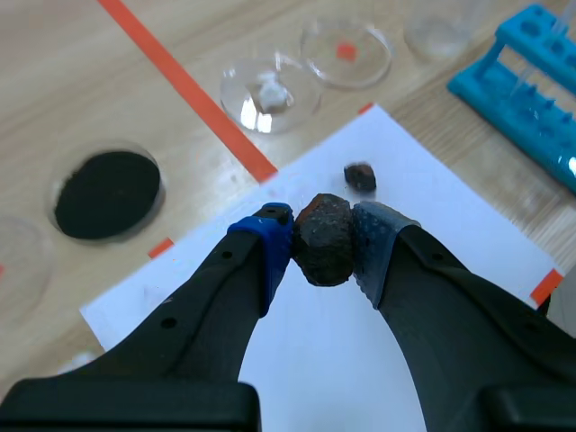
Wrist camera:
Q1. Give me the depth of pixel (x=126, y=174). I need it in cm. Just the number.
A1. 28.2

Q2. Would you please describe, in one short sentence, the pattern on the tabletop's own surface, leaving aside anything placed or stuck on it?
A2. The tabletop has a light brown wood-grain pattern.

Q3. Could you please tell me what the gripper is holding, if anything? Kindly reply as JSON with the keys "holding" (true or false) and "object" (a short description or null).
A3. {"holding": true, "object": "dark brown rock-like lump"}

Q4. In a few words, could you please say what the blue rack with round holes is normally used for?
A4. Holding tubes or similar labware

